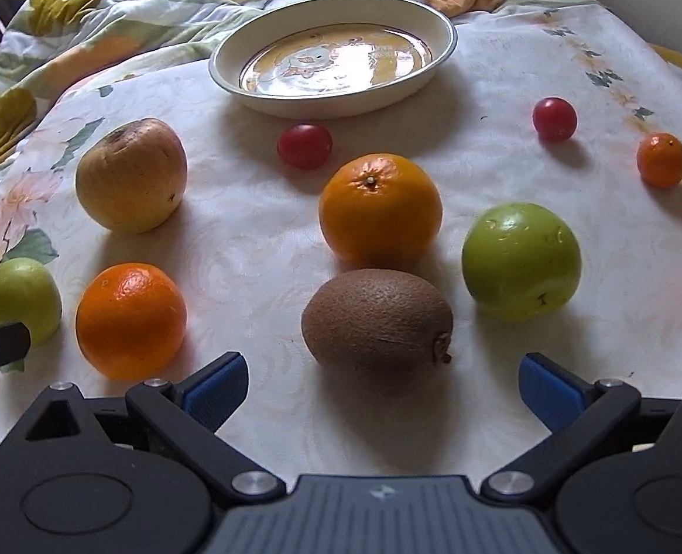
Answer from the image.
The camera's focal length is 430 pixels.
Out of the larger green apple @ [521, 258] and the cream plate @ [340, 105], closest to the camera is the larger green apple.
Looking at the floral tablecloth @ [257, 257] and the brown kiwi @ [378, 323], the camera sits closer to the brown kiwi.
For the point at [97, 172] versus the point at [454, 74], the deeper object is the point at [454, 74].
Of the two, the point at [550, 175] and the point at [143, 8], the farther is the point at [143, 8].
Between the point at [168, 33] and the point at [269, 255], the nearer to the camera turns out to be the point at [269, 255].
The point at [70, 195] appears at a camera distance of 28.5 cm.
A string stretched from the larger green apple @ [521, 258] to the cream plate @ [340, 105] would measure 15.7 cm.
